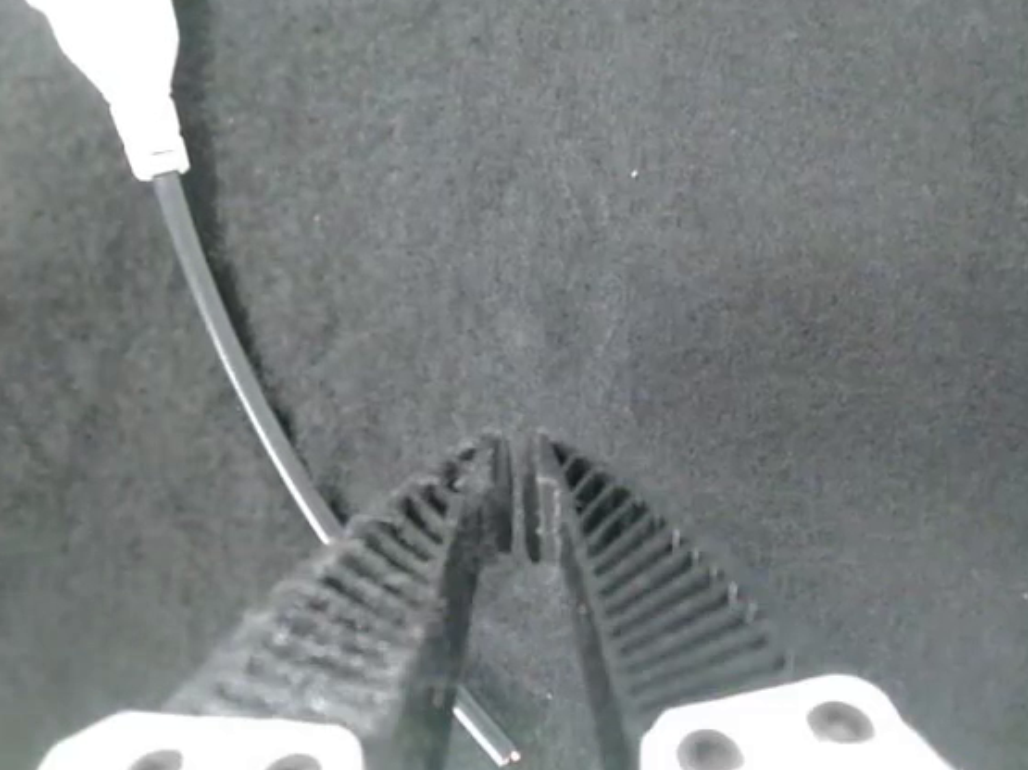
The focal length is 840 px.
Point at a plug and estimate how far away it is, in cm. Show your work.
Location: (106, 8)
Opposite edges: (74, 64), (170, 4)
Size in pixels = sqrt((170 - 74)^2 + (64 - 4)^2) = 113 px
Actual size: about 2.0 cm
Depth = focal length * actual size / size in pixels = 840 * 2.0 / 113 = 14.9 cm
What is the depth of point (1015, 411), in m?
0.152
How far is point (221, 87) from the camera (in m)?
0.159
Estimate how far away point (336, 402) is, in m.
0.160
